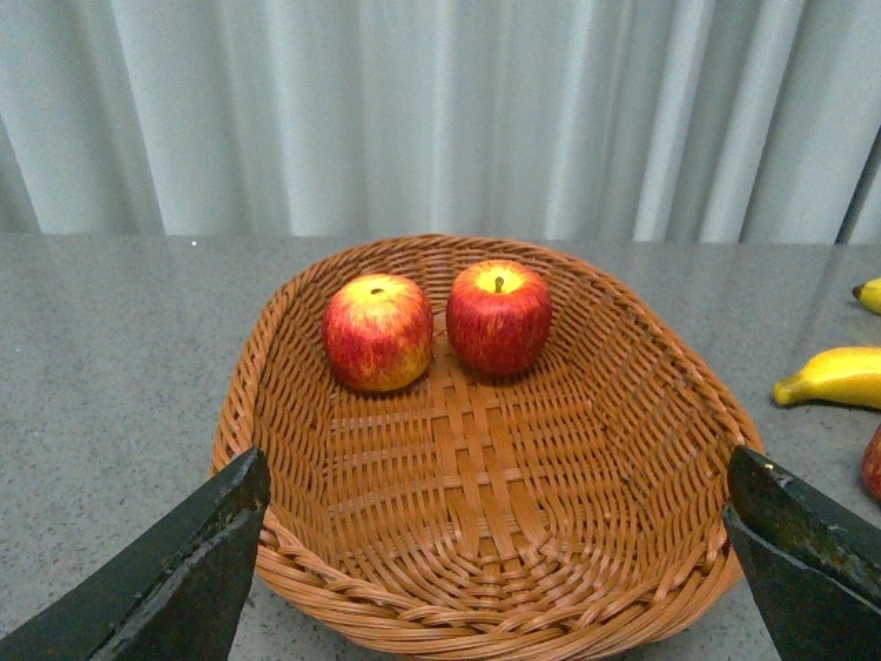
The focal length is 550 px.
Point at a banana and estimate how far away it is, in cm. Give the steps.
Location: (843, 375)
Opposite edges: (827, 350), (827, 400)
Size in pixels = 400 − 350 = 50 px
Physical size ≈ 3.4 cm
Depth = focal length × physical size / size in pixels = 550 × 3.4 / 50 = 37.4 cm
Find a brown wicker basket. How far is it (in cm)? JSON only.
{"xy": [460, 515], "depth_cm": 26.6}
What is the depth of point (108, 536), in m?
0.266
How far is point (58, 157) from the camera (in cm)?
59.9
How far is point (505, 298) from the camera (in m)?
0.326
